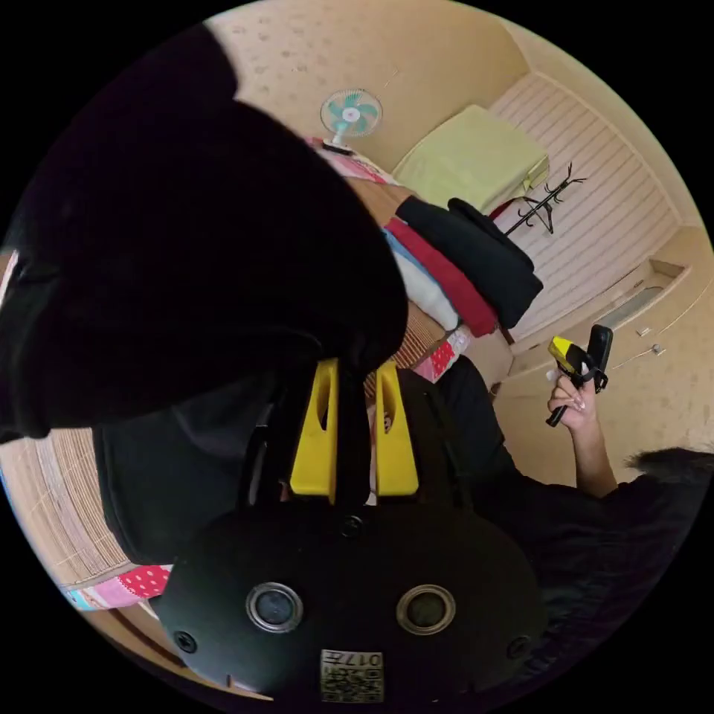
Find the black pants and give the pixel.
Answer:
(185, 245)

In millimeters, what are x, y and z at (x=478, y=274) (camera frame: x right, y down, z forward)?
(277, -213, 415)

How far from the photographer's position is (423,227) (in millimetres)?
419

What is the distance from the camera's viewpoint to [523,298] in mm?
402

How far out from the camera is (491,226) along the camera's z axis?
0.462m

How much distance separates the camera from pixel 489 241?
15.36 inches

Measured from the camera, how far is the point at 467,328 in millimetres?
528

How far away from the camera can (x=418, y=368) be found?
0.401 metres

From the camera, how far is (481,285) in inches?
16.73

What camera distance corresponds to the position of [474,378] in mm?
489

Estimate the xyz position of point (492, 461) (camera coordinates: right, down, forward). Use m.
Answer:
(0.301, 0.217, 0.389)
